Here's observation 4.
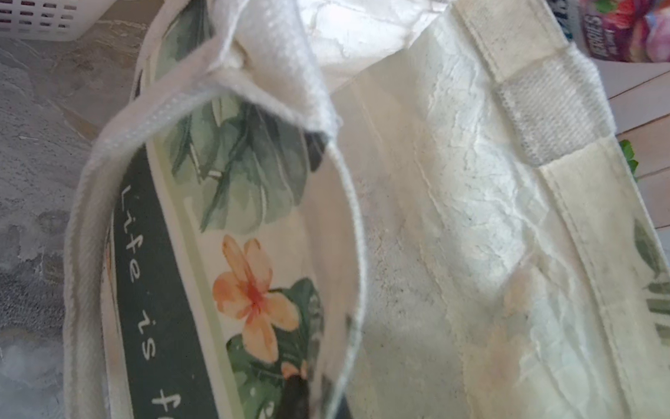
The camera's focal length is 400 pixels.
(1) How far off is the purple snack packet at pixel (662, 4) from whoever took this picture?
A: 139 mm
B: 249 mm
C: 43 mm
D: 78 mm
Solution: B
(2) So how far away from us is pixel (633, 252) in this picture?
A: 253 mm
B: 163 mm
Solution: B
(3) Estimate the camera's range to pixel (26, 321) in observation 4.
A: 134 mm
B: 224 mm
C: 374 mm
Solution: B
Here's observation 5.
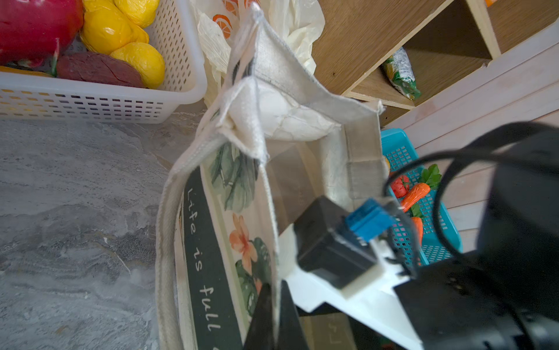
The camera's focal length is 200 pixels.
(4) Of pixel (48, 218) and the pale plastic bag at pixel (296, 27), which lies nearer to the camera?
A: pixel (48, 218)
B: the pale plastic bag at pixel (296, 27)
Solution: A
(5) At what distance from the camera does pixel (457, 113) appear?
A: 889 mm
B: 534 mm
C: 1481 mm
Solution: B
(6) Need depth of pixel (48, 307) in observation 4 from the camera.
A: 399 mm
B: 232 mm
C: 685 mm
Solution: B
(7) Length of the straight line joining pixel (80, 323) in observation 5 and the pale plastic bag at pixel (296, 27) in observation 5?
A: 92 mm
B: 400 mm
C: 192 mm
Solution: B
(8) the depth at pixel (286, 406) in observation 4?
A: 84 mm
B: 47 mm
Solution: A
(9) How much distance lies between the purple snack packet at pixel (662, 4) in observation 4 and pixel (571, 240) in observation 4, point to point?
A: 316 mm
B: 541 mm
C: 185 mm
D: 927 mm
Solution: C
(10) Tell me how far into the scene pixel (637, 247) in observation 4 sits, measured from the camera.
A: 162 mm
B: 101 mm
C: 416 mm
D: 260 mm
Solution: A
